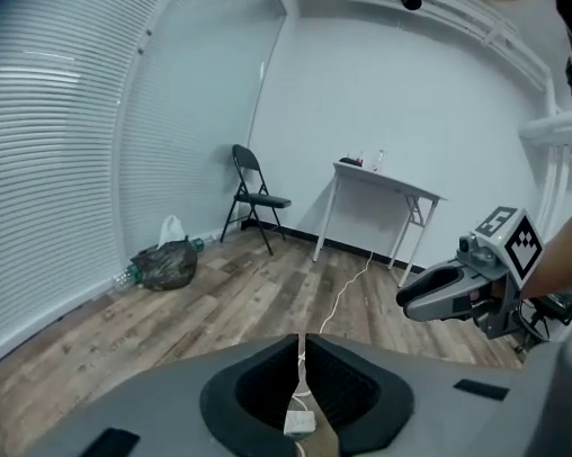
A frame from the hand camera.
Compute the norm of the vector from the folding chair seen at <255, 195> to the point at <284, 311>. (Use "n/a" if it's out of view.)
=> 0.97 m
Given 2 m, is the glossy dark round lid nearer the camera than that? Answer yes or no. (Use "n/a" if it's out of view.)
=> n/a
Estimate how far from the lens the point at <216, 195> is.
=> 1.36 m
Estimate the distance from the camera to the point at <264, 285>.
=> 0.92 m
